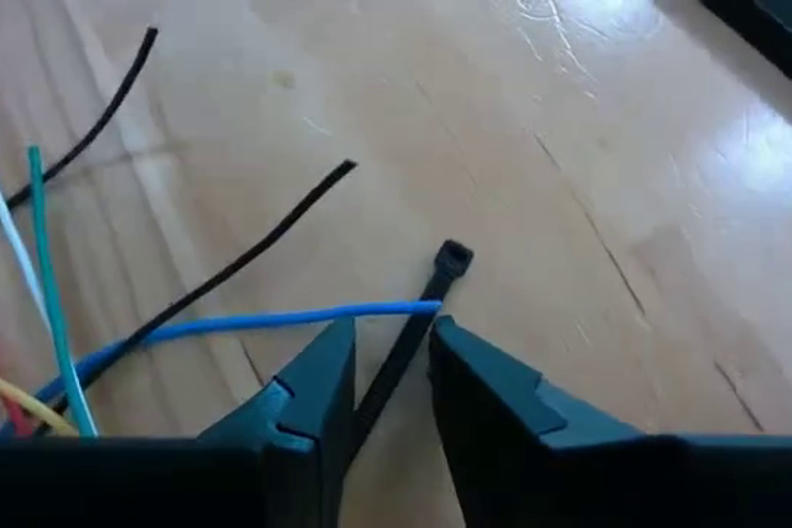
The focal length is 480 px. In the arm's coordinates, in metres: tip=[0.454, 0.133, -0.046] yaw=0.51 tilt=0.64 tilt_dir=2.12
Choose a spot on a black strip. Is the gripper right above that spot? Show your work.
Black strip: pixel (453, 257)
Going straight down, the gripper lands at: (404, 345)
Offset right in the picture: about 0.010 m
Offset up in the picture: about 0.017 m
Picture right, in the arm's axes = (cos(yaw), sin(yaw)) = (cos(0.51), sin(0.51)) = (0.873, 0.488)
Picture up, in the arm's axes = (-sin(yaw), cos(yaw)) = (-0.488, 0.873)
Move = offset right * picture right + offset up * picture up = 0.010 * (0.873, 0.488) + 0.017 * (-0.488, 0.873) = (0.000, 0.020) m
Goal = tip + move = (0.454, 0.133) + (0.000, 0.020) = (0.454, 0.153) m
Distance to move = sqrt(0.000^2 + 0.020^2) = 0.02000 m
Lined up (within 0.02 m)? 0.02000 >= 0.02, so no
